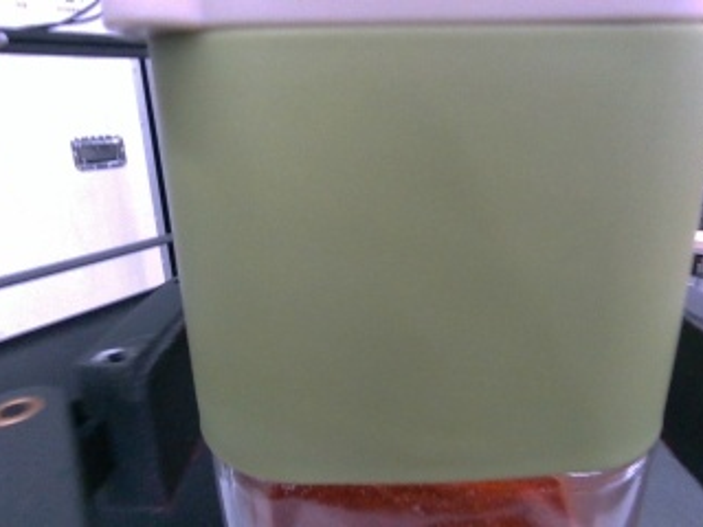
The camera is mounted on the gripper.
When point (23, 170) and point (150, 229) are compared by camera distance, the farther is point (150, 229).
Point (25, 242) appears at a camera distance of 149 cm.
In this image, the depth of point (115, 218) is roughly 167 cm.
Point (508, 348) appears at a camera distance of 5 cm.
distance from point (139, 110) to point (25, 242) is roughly 56 cm
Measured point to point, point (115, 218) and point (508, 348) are 182 cm apart.
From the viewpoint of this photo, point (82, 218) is 159 cm away.
